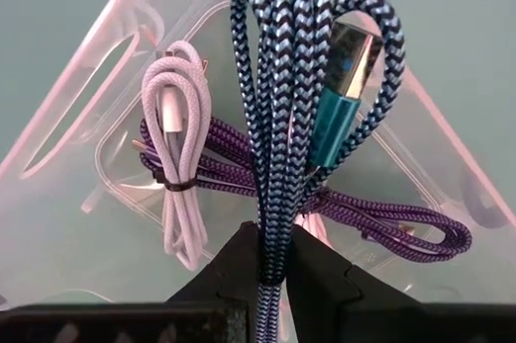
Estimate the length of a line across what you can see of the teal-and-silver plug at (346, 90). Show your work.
True size ≈ 3.6 cm
Edges: (332, 164), (358, 28)
Size in pixels = sqrt((358 - 332)^2 + (164 - 28)^2) = 138 px
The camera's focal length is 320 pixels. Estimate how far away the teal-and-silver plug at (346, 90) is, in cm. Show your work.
Depth = focal length * true size / size in pixels = 320 * 3.6 / 138 = 8.3 cm
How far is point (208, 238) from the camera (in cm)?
19.3
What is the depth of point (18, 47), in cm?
14.2
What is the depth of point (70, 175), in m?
0.172
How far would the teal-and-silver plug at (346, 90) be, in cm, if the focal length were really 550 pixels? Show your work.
Depth = focal length * true size / size in pixels = 550 * 3.6 / 138 = 14.3 cm
